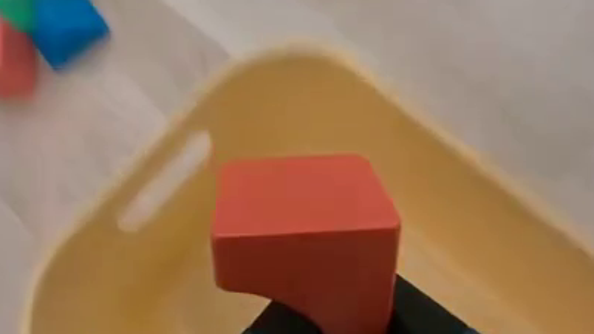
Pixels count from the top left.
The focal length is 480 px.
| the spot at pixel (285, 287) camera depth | 0.076 metres |
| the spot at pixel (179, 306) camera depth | 0.220 metres |
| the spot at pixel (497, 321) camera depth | 0.202 metres |
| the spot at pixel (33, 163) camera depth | 0.256 metres |
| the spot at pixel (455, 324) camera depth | 0.074 metres |
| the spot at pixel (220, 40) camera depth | 0.266 metres |
